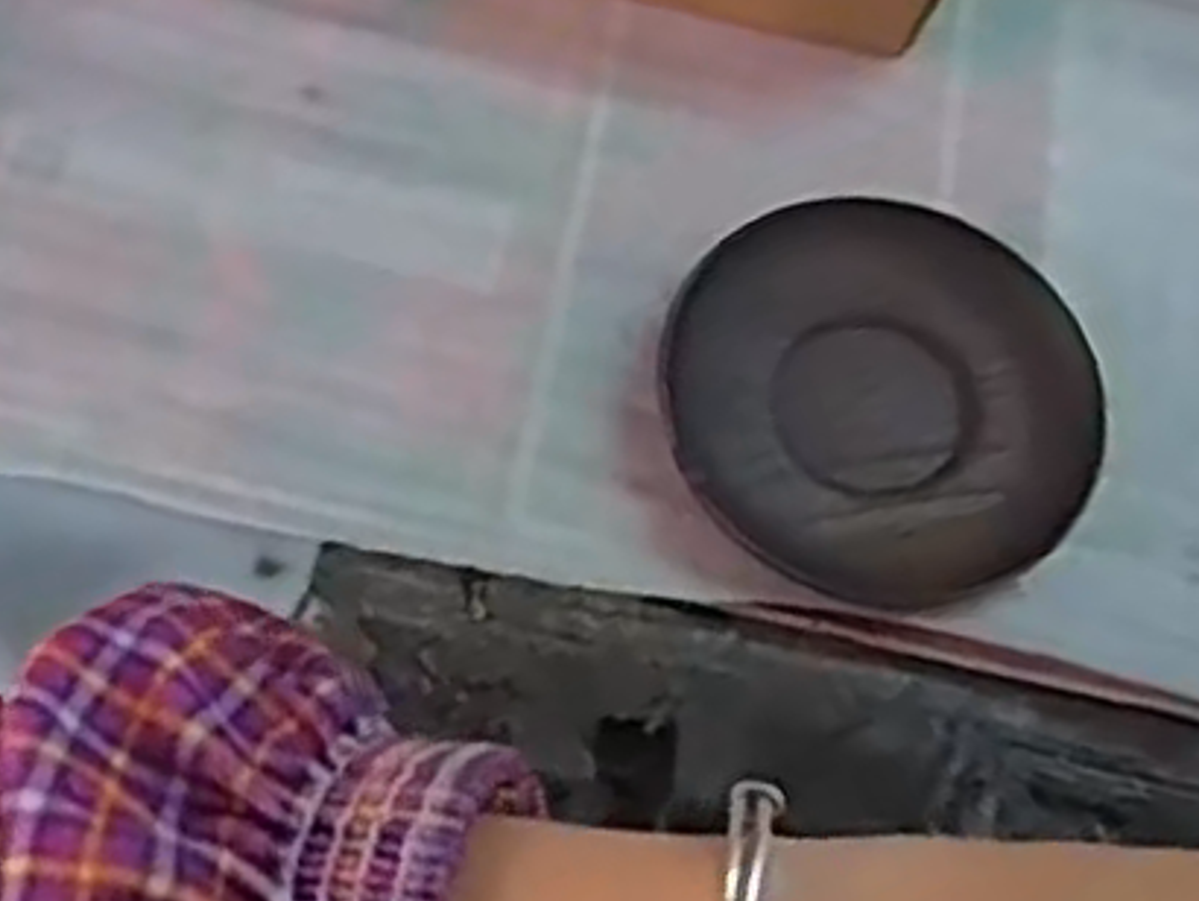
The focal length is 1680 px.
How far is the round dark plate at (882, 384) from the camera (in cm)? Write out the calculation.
Endpoints: (659, 409), (1108, 409)
Physical size ≈ 12.4 cm
Size in pixels = 1108 - 659 = 449 px
Depth = focal length × physical size / size in pixels = 1680 × 12.4 / 449 = 46.4 cm
